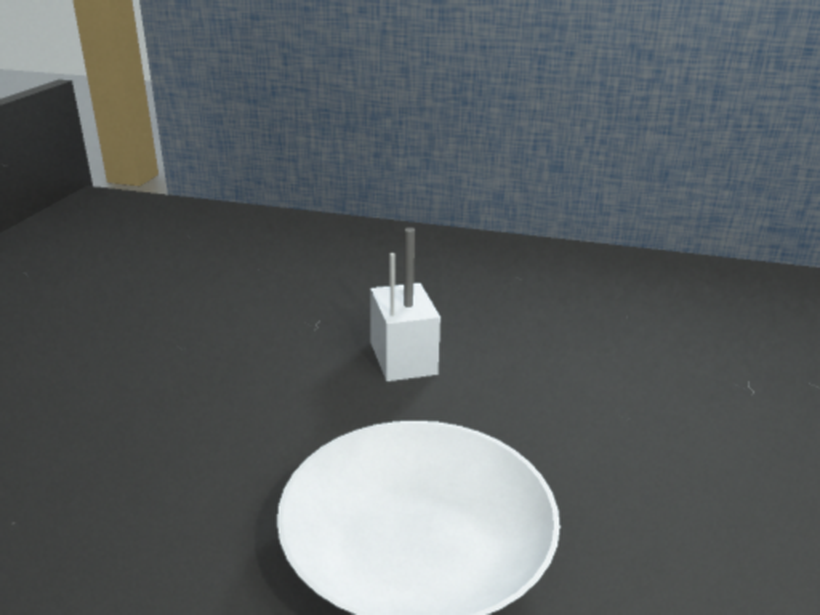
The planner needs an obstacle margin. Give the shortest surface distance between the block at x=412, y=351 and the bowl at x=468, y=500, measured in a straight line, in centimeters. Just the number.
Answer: 9
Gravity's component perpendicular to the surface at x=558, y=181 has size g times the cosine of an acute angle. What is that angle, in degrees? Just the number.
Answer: 90
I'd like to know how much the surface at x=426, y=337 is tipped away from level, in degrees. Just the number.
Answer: 90
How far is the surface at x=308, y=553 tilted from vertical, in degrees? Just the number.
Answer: 47
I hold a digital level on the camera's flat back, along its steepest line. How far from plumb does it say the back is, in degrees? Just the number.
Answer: 29
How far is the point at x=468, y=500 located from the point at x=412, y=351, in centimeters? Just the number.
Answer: 15
